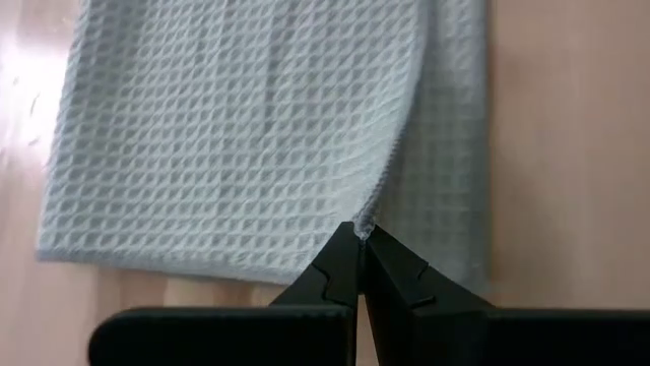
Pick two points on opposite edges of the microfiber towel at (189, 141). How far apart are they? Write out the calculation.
Physical size ≈ 17.6 cm
Edge pixels: (54, 141), (436, 141)
Size in pixels = 436 - 54 = 382 px
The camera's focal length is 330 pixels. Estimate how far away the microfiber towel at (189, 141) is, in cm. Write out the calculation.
Depth = focal length × physical size / size in pixels = 330 × 17.6 / 382 = 15.2 cm
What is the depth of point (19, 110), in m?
0.19
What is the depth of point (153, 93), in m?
0.16
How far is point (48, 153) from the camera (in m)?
0.18
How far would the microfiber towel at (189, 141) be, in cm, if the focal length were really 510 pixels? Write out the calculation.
Depth = focal length × physical size / size in pixels = 510 × 17.6 / 382 = 23.5 cm
